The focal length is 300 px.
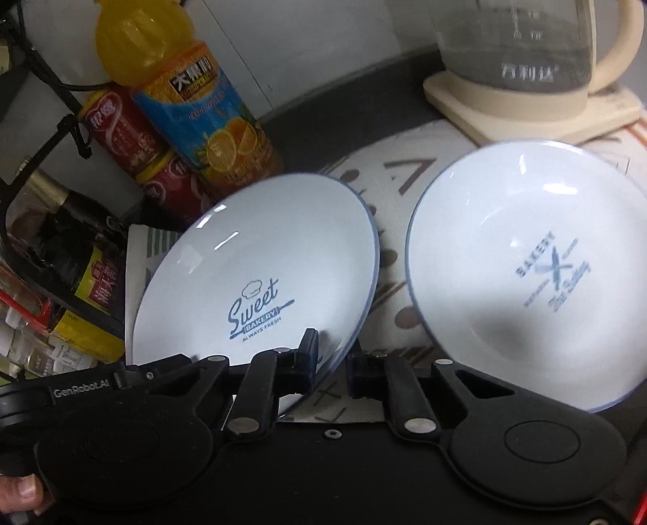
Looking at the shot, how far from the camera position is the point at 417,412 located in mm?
61

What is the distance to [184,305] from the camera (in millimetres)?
211

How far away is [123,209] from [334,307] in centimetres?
31.4

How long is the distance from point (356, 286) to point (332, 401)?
0.233 feet

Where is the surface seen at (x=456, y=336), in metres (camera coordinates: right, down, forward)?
(0.063, 0.036, 0.141)

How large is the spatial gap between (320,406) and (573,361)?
15.1 cm

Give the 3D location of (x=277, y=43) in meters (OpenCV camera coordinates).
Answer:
(-0.060, -0.241, 0.255)

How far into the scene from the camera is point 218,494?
36mm

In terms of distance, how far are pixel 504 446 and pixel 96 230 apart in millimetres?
351

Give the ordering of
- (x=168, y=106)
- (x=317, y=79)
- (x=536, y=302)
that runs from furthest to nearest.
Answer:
1. (x=317, y=79)
2. (x=168, y=106)
3. (x=536, y=302)

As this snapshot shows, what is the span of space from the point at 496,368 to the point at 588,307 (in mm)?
72

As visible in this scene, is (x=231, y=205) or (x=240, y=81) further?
(x=240, y=81)

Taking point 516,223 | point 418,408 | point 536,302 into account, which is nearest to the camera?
point 418,408

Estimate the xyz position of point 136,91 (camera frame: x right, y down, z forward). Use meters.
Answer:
(-0.164, -0.146, 0.179)

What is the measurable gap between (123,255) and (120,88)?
0.557 feet

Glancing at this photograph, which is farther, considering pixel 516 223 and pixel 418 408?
pixel 516 223

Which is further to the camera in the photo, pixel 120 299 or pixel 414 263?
pixel 120 299

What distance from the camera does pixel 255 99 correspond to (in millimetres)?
301

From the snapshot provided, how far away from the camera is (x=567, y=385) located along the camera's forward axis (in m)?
0.116

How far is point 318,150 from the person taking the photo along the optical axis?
298mm

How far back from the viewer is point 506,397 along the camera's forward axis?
0.061 metres

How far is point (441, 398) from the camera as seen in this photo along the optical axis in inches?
2.99

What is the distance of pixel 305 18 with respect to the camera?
239mm
